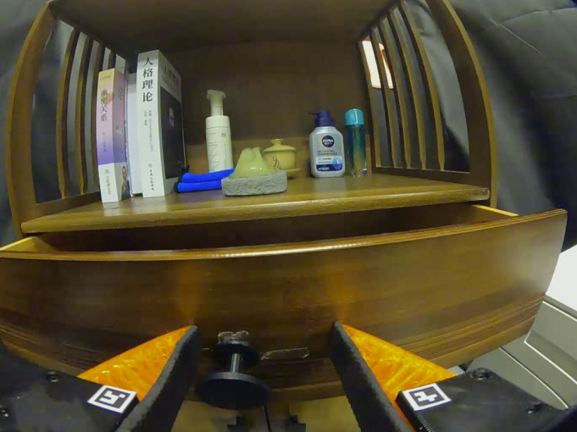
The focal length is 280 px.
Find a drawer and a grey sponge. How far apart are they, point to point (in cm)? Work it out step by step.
Drawer: pixel (429, 274), depth ≈ 13.6 cm
Grey sponge: pixel (264, 185), depth ≈ 29.7 cm
Gap in the image plane ≈ 12.4 cm
Depth gap = 29.7 - 13.6 = 16.1 cm
Distance = sqrt(gap in the image plane^2 + depth gap^2) = sqrt(12.4^2 + 16.1^2) = 20.3 cm
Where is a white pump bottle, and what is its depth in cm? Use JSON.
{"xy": [219, 135], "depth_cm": 44.5}
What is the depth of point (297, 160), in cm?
55.9
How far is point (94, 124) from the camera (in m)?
0.350
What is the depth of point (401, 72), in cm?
37.4
